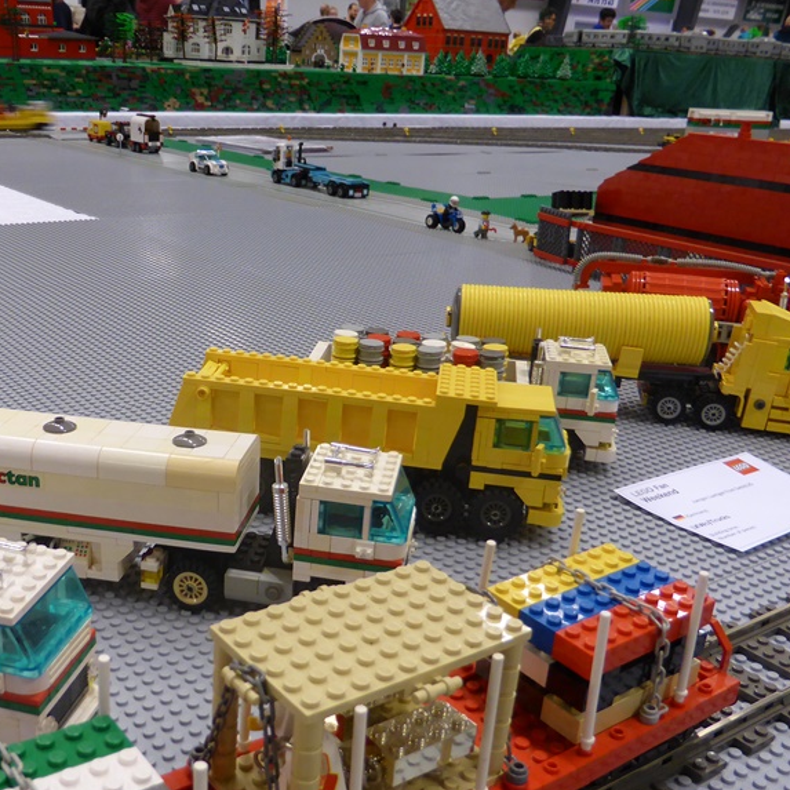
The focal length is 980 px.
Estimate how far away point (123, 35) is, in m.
3.61
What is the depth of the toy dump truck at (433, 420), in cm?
56.4
